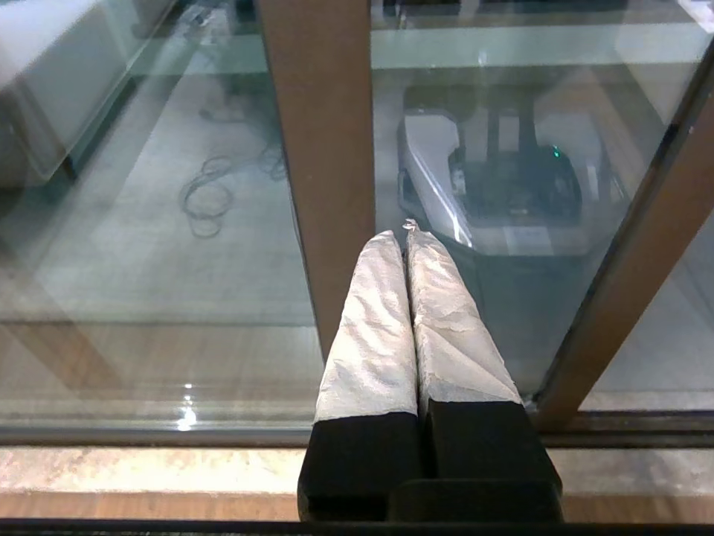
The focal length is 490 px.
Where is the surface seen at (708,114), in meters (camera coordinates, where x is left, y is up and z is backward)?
(-0.345, 0.151, -0.469)

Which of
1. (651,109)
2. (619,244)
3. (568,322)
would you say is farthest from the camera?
(568,322)

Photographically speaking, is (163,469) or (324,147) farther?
(163,469)

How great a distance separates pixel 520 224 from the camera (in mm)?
581

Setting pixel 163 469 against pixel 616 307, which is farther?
pixel 163 469

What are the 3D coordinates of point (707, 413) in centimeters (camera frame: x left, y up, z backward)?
(-76.7, -31.8, -103.8)

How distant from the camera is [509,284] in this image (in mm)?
694

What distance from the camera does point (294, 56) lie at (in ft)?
1.222

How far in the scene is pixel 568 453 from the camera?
3.495 feet

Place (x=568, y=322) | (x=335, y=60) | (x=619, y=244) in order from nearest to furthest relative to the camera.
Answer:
(x=335, y=60) < (x=619, y=244) < (x=568, y=322)

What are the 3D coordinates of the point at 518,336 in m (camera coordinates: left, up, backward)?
(-0.280, -0.119, -0.837)

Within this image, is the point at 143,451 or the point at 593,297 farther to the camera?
the point at 143,451

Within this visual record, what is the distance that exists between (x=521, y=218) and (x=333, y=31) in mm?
325

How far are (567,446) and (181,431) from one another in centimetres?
84.7

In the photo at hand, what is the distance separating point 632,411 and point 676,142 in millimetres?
738

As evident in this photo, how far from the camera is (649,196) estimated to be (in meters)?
0.567

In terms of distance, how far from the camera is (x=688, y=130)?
1.627 ft

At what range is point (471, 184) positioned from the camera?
0.519 m

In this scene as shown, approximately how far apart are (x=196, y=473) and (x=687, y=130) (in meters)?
0.988

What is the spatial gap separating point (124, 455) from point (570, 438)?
3.173 feet

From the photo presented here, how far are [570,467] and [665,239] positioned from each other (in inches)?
25.40

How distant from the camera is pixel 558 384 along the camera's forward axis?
947 millimetres

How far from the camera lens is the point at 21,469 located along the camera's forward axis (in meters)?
0.980
